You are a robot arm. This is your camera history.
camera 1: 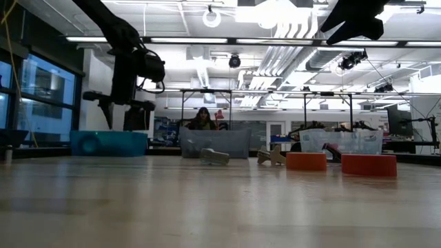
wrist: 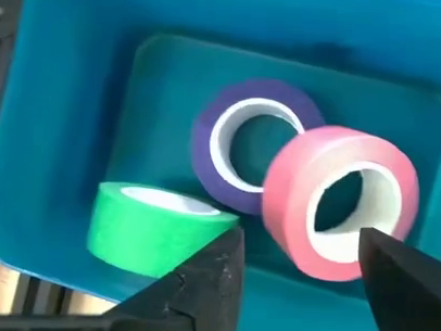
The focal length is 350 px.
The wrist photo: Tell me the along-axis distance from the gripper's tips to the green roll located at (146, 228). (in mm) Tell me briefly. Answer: Estimated 22 millimeters.
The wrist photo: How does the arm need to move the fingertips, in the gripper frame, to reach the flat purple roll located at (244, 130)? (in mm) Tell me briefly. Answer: Should be 23 millimeters to the left, 20 millimeters up and 87 millimeters forward.
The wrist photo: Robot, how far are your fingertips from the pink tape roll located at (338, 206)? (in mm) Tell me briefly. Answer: My estimate: 72 millimeters.
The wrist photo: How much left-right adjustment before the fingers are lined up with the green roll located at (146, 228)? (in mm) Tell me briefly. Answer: Roughly 56 millimeters to the left for the green roll located at (146, 228).
